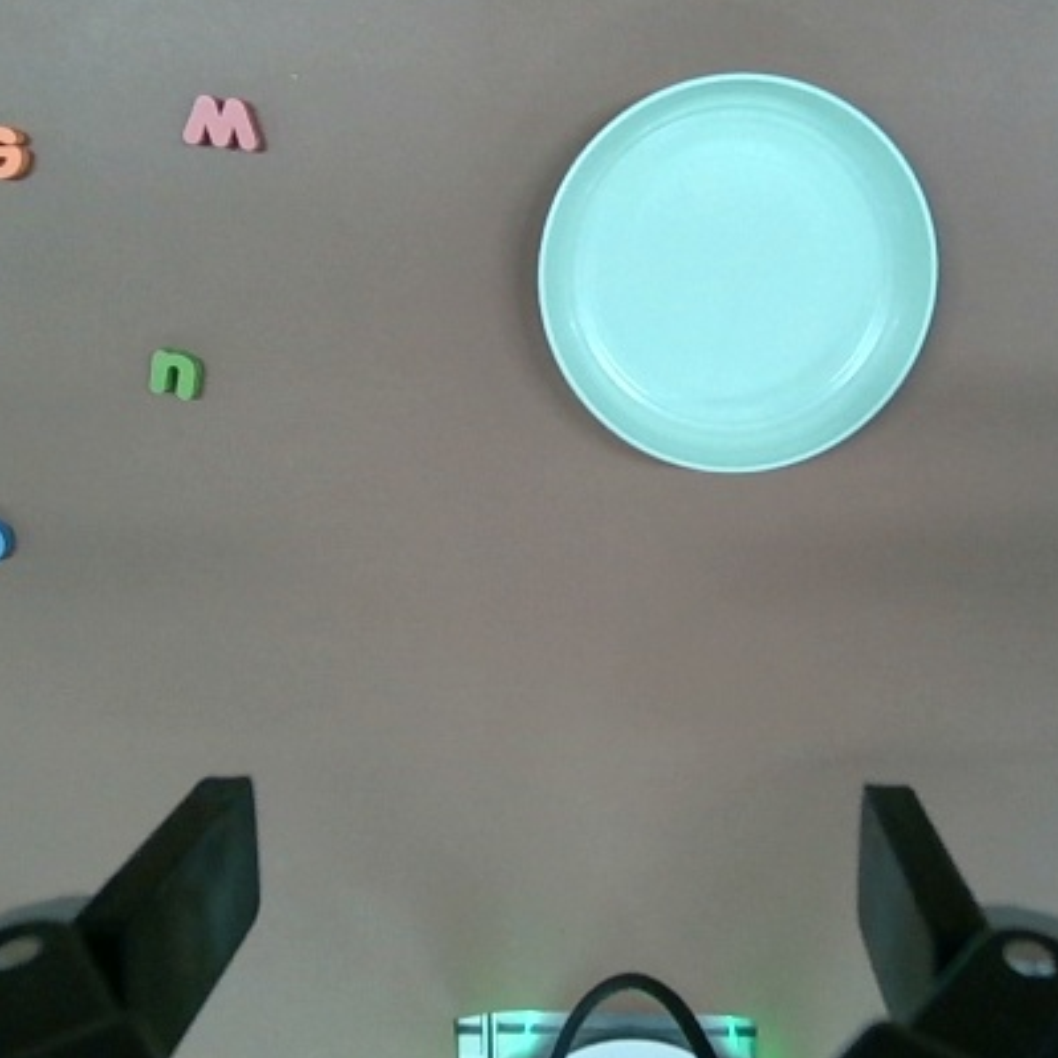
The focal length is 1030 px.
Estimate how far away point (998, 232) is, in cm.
52.6
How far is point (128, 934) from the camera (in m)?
0.113
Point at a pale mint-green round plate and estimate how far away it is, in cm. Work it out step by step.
Pixel: (738, 250)
Opposite edges: (539, 273), (934, 273)
Apparent size = 934 - 539 = 395 px
True size ≈ 19.6 cm
Distance = focal length * true size / apparent size = 1030 * 19.6 / 395 = 51.1 cm
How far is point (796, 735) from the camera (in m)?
0.602
